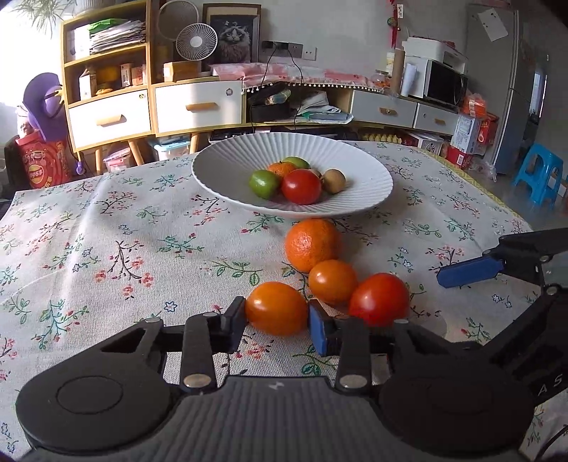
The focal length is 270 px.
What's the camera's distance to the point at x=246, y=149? around 32 cm
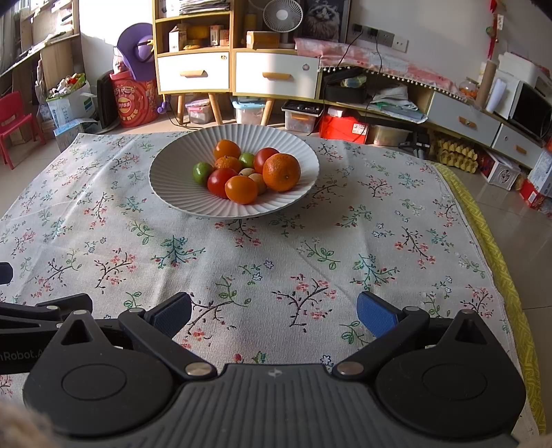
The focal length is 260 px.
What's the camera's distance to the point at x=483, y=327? around 6 cm
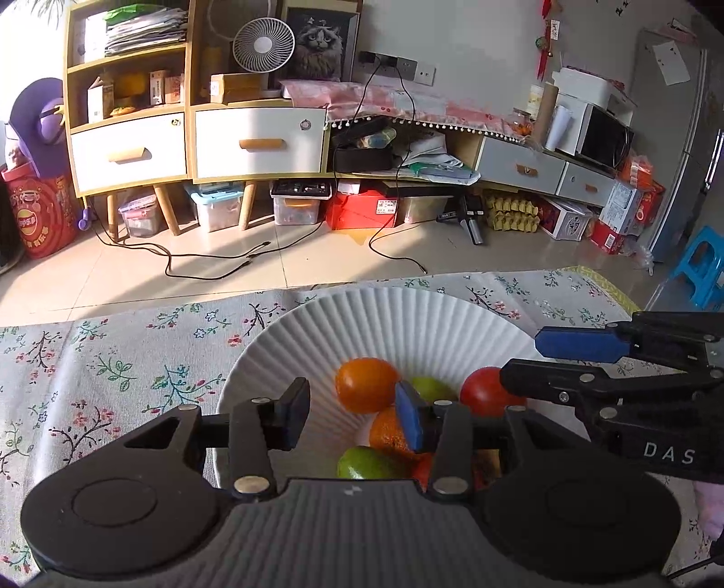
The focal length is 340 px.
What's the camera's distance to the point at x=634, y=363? around 25 cm
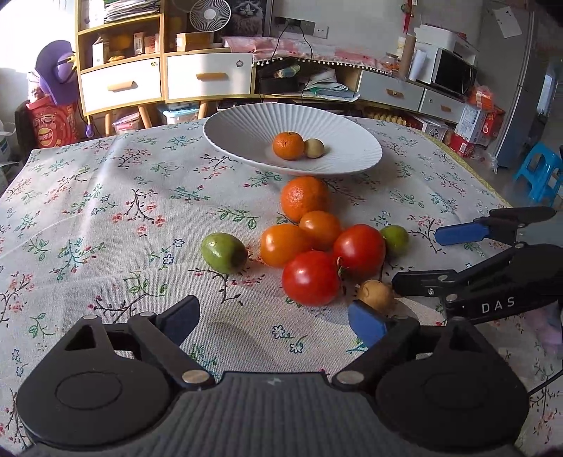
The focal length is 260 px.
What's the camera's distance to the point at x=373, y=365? around 6 cm
